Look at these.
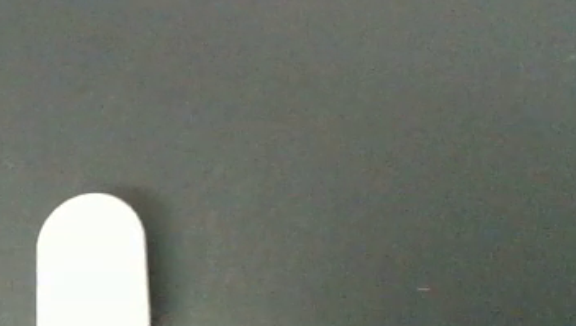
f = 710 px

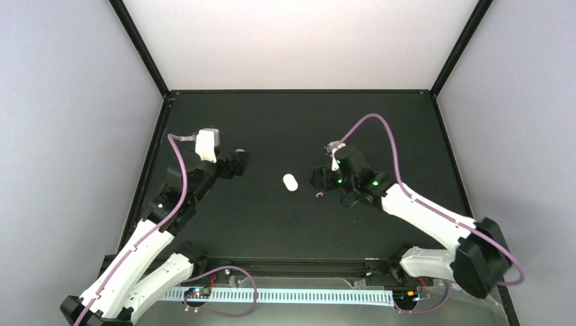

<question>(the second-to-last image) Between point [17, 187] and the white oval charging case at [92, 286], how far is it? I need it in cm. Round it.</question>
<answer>7</answer>
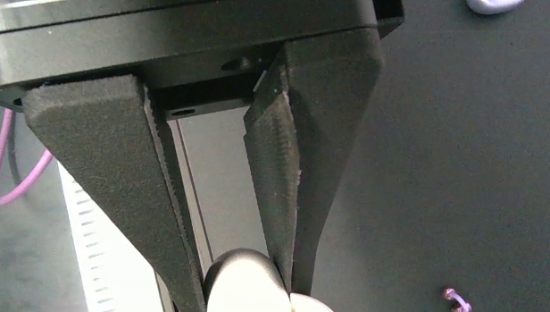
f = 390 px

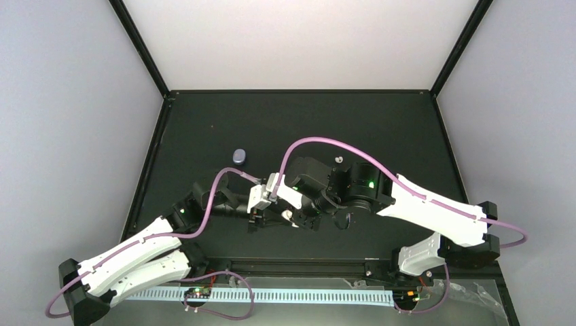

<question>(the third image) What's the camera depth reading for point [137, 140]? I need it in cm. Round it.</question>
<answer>7</answer>
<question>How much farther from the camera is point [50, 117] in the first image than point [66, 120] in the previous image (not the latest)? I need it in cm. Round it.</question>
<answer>22</answer>
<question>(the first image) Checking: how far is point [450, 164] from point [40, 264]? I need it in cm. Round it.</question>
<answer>15</answer>
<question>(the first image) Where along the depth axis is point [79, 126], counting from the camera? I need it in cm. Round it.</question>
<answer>29</answer>
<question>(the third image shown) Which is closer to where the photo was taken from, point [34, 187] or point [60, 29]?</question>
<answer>point [60, 29]</answer>
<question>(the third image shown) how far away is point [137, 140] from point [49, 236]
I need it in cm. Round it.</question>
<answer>37</answer>
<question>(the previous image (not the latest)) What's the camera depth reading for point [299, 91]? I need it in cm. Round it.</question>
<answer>8</answer>
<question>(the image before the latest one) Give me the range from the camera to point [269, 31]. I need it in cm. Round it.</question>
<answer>7</answer>
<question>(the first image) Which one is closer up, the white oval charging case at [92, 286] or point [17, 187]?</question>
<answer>white oval charging case at [92, 286]</answer>
